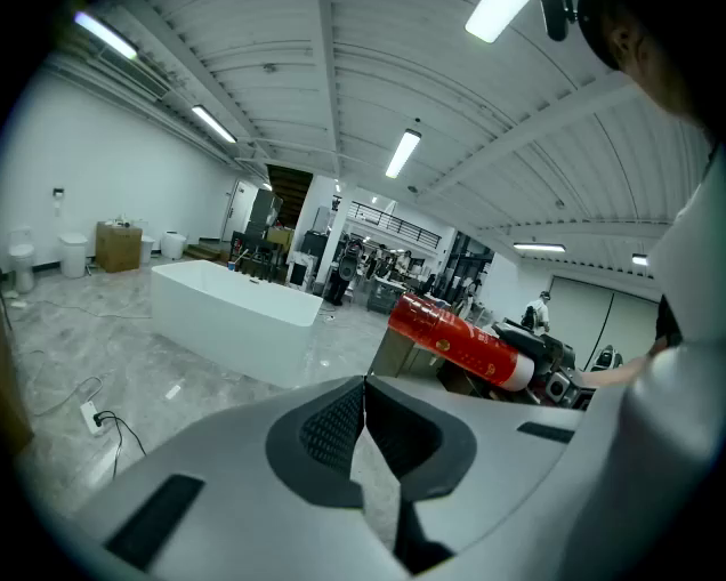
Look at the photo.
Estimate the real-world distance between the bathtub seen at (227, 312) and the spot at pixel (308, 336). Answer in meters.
0.58 m
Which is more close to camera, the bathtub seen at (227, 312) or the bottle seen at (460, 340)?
I'd say the bottle.
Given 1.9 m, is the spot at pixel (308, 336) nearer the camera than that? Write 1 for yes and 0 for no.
1
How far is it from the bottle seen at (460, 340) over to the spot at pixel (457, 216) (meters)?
They're about 4.55 m apart.
